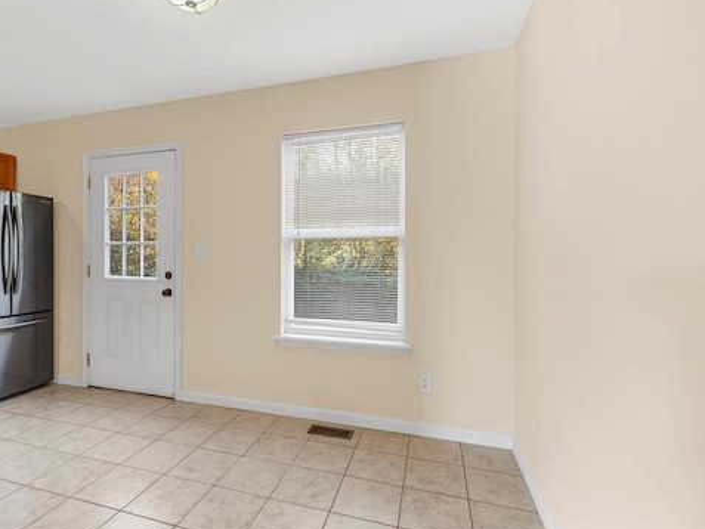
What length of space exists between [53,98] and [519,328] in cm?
393

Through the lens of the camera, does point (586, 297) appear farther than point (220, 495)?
No

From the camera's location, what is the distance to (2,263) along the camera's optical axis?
2.84 meters

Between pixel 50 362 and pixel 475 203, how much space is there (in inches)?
156

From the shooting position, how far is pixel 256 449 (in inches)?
93.3

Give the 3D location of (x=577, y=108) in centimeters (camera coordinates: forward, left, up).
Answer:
(150, -82, 58)

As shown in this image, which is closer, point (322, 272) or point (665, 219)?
point (665, 219)

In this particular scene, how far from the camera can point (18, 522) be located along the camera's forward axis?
1.60 meters

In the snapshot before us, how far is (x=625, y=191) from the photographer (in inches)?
45.7

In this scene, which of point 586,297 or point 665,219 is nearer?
point 665,219

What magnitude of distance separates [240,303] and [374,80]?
1.94 meters

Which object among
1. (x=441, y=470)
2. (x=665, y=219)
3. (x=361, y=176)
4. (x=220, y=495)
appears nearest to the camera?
(x=665, y=219)

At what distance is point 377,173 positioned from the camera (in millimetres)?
2714

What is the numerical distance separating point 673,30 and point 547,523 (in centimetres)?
191

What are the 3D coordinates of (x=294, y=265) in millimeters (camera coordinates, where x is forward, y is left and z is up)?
(2914, 467, -2)

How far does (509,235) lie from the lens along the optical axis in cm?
252

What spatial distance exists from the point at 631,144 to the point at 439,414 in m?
2.04

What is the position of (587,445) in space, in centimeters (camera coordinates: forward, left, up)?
(144, -79, -62)

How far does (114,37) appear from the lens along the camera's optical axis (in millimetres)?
2071

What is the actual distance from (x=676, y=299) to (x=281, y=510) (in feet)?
5.82

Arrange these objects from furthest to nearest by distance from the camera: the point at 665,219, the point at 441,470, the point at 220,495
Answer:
the point at 441,470 > the point at 220,495 > the point at 665,219

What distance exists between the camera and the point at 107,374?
3255mm

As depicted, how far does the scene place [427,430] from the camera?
8.78 feet
